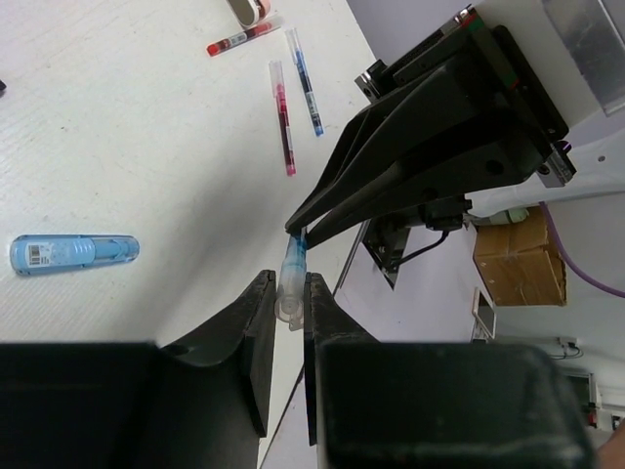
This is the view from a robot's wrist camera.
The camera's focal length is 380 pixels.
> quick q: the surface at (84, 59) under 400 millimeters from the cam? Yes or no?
Yes
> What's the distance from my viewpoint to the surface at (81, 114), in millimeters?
299
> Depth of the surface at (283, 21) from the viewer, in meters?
0.501
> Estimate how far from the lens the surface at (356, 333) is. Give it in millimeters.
85
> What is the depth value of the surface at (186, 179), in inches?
14.3
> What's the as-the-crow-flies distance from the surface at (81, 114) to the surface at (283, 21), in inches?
12.3
